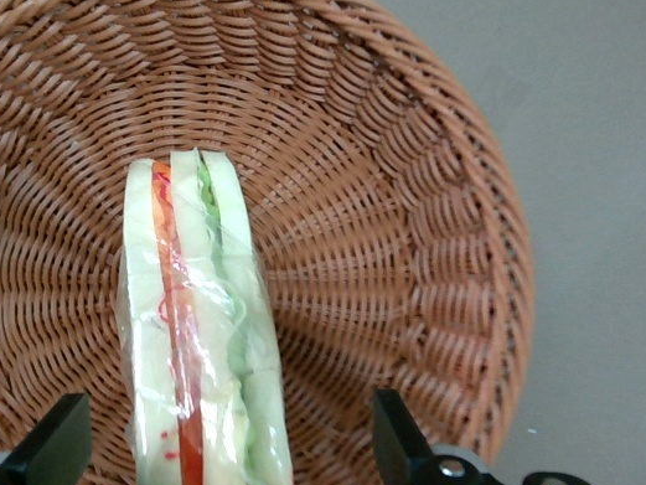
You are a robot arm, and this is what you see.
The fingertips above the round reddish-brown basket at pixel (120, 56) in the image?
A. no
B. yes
A

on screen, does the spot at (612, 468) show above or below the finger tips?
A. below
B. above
A

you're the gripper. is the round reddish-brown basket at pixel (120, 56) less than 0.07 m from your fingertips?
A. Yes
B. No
B

